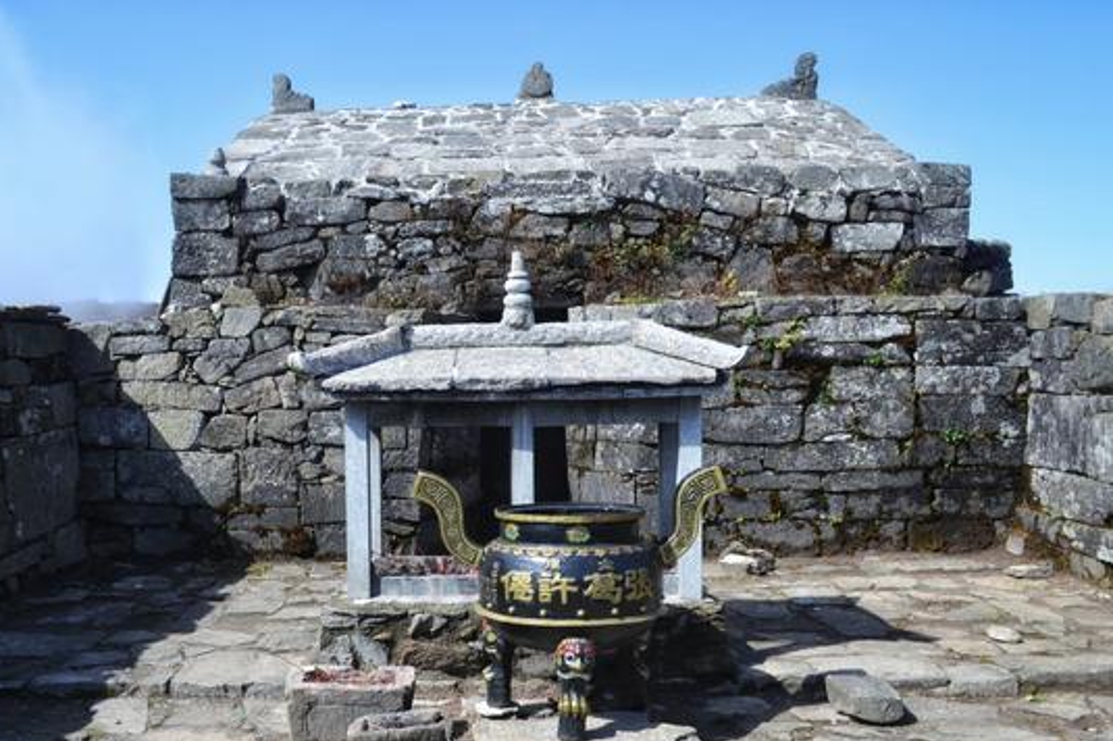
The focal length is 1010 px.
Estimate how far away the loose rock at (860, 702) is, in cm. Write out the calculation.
Edge pixels: (824, 690), (907, 711)
Actual size ~ 41.1 cm
Size in pixels = sqrt((907 - 824)**2 + (711 - 690)**2) = 86 px
Distance = focal length * actual size / size in pixels = 1010 * 41.1 / 86 = 482.7 cm
